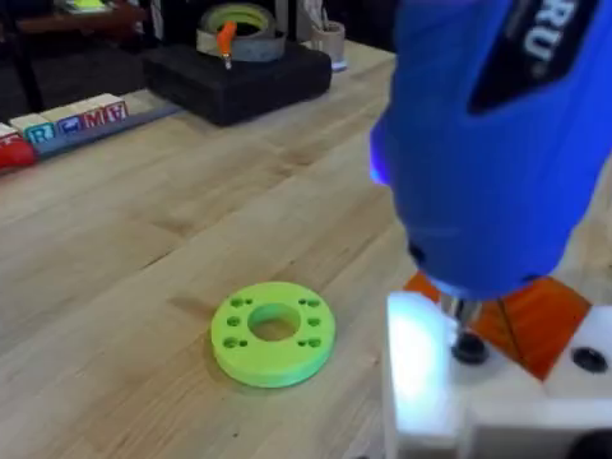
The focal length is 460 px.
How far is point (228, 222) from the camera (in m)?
0.458
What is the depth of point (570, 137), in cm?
7.9
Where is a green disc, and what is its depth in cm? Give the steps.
Pixel: (265, 364)
Opposite edges: (211, 334), (334, 334)
Size in pixels = 334 − 211 = 123 px
Real size ≈ 8.7 cm
Depth = focal length × real size / size in pixels = 460 × 8.7 / 123 = 32.5 cm
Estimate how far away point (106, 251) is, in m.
0.407
